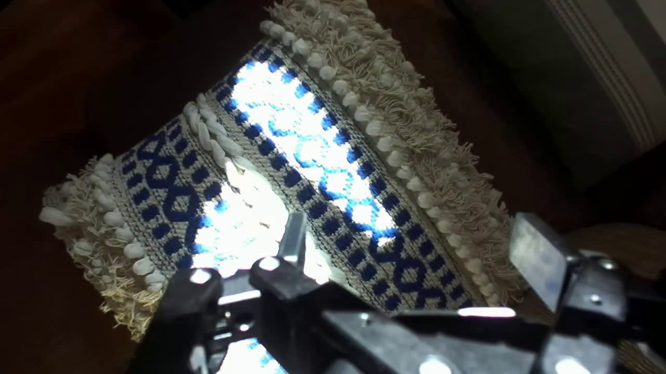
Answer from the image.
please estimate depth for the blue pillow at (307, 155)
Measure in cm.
40.4 cm
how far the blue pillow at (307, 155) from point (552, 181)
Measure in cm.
38.7 cm
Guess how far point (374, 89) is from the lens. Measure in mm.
413 mm
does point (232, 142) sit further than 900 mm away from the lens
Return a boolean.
False
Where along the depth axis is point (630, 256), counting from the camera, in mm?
450 mm
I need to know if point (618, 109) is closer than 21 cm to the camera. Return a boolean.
False
